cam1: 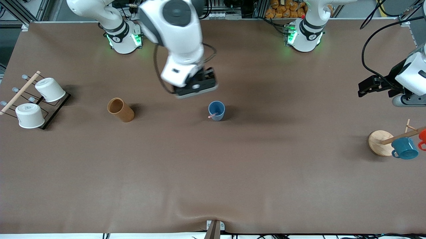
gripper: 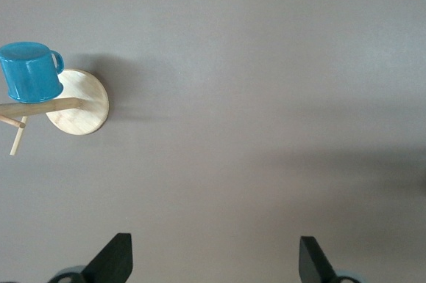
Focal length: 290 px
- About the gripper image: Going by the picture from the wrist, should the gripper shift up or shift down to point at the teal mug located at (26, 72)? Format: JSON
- {"value": "up"}
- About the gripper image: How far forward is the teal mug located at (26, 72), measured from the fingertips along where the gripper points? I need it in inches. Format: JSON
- {"value_in": 10}
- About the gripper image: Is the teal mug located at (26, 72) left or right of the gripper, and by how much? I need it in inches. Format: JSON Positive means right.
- {"right_in": -11}
